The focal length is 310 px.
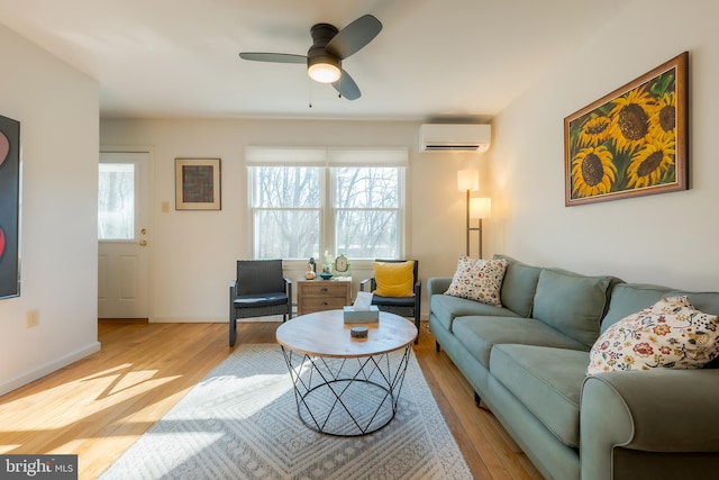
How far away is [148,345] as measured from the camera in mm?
3123

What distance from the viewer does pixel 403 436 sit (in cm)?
173

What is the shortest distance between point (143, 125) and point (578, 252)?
487cm

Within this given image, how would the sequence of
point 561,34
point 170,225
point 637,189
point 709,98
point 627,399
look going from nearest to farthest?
point 627,399 < point 709,98 < point 637,189 < point 561,34 < point 170,225

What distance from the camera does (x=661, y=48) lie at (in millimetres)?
1750

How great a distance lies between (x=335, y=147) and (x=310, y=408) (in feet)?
9.80

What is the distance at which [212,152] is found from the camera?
394cm

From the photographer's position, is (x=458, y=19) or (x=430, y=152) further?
(x=430, y=152)

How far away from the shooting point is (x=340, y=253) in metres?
4.03

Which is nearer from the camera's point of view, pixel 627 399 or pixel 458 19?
pixel 627 399

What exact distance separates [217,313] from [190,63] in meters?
2.75

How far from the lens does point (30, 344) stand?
2381 millimetres

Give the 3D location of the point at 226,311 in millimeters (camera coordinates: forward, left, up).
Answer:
(3938, 1672, -903)

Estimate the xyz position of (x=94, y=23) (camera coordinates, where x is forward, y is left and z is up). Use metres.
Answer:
(2.15, 1.81, 1.49)

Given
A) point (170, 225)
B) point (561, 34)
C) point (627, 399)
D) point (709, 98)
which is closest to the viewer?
point (627, 399)

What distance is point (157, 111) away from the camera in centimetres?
370

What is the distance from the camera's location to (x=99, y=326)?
3699 mm

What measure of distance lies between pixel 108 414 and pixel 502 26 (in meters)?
3.62

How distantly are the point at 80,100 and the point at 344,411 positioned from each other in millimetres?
3422

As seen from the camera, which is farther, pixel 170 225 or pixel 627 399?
pixel 170 225

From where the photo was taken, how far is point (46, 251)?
2.51 metres

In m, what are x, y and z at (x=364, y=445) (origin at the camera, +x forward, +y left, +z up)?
(1.66, -0.03, -1.09)

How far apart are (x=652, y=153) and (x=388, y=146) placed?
2.66 metres
